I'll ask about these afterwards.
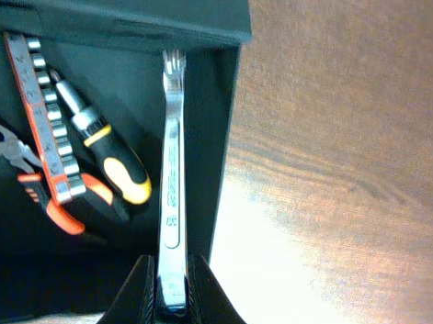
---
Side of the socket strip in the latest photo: left.
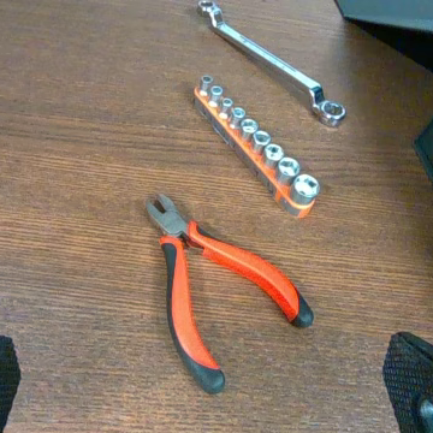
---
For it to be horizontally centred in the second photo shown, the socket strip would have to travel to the left.
